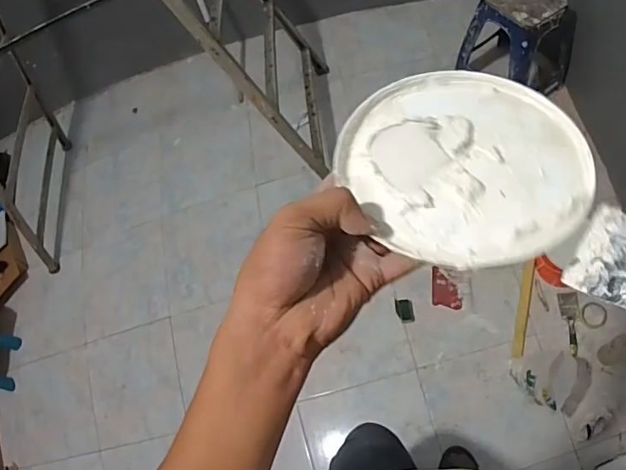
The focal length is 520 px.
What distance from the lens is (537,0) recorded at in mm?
1465

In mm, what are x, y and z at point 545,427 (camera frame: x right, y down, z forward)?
(653, 557, 1317)

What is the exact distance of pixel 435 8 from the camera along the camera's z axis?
2.00 metres

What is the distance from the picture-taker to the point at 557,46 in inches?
64.68

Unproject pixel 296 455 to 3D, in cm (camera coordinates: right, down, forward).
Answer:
(-8.0, 67.5, 153.3)

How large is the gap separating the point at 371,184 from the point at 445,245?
7.0 centimetres

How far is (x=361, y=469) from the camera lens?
0.79 meters

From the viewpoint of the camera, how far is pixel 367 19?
2.10 metres

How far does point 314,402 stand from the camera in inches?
61.19

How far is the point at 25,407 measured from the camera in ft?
5.92

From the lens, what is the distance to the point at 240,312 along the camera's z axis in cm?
31.6

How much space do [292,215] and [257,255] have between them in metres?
0.03

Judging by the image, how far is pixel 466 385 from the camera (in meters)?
1.49

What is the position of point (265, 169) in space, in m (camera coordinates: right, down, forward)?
(-0.186, -0.244, 1.951)
